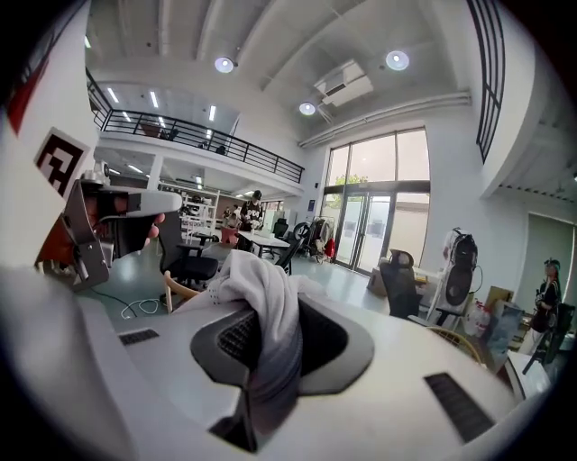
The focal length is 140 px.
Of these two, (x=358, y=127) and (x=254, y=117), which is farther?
(x=254, y=117)

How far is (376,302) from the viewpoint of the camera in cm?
216.6

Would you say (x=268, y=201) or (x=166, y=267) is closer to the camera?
(x=166, y=267)

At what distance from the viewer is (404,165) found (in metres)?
2.935

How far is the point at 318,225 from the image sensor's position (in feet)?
15.432

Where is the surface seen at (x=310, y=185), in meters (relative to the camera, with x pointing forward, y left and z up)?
(5.645, -0.970, 1.887)

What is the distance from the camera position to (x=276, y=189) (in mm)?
6130

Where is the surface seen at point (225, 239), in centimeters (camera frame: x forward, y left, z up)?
(478.3, 230.9, -38.2)

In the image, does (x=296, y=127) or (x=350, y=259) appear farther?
(x=296, y=127)

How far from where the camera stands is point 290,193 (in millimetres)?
5951

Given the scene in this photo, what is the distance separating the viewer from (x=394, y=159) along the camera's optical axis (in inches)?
124.71

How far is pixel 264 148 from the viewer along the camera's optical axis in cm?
507.8

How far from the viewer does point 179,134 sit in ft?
12.396

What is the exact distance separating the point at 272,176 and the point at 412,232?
5.037 metres

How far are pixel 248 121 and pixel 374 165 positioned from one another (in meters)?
5.030

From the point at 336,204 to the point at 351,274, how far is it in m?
2.501

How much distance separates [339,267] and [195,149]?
19.807 ft

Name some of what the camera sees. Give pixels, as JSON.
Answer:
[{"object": "cloth", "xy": [262, 275]}]
